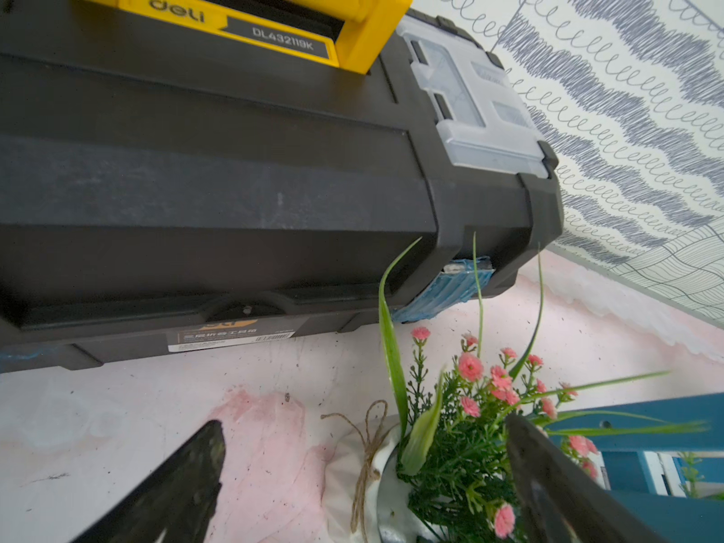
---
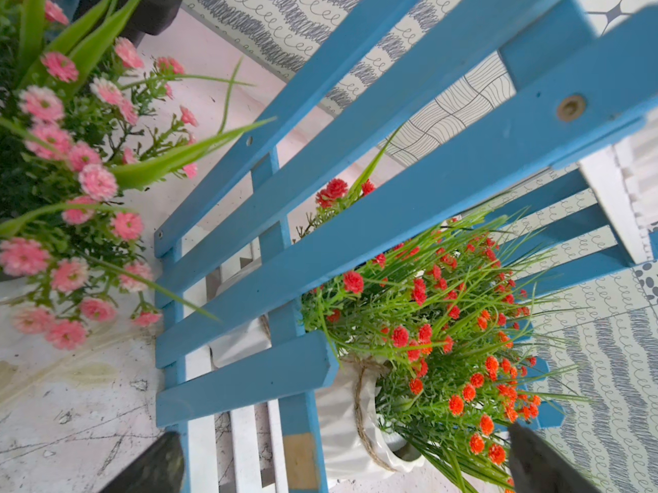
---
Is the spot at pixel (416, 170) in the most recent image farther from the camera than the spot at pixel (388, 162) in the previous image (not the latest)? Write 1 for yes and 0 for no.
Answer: 0
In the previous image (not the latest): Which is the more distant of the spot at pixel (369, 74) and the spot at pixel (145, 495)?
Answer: the spot at pixel (369, 74)
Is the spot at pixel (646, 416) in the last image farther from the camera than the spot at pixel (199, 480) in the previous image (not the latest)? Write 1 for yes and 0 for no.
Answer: 1
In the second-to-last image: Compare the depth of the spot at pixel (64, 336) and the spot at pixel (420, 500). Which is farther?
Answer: the spot at pixel (420, 500)
